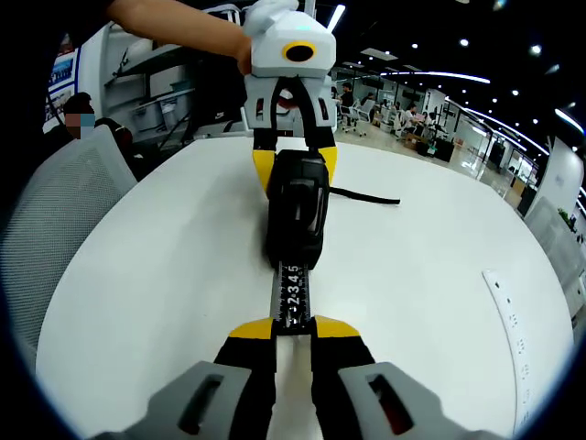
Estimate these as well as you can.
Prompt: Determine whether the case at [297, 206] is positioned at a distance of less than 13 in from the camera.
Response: yes

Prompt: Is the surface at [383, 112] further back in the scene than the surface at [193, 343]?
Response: yes

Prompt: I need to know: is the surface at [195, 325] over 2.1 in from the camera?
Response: yes

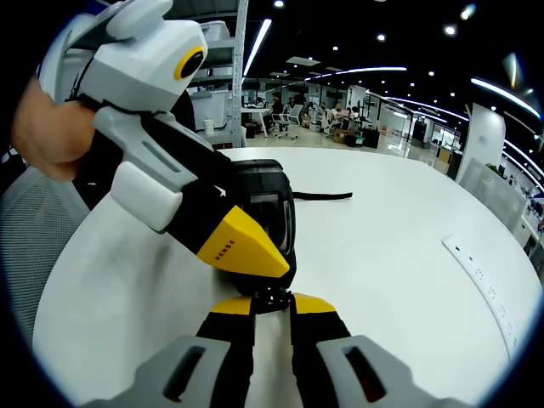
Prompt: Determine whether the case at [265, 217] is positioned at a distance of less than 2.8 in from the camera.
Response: no

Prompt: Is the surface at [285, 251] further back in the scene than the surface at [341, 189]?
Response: no

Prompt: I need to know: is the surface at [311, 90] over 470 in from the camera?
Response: no

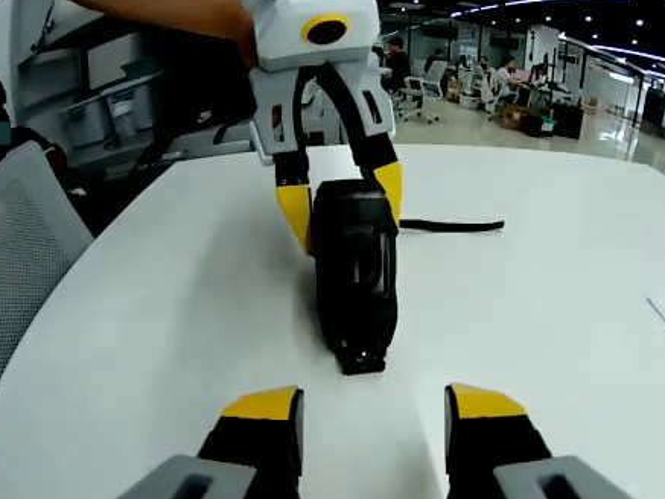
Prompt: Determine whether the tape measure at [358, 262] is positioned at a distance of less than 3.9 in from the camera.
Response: no

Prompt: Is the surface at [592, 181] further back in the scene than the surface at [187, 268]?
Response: yes

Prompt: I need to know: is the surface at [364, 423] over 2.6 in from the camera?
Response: yes

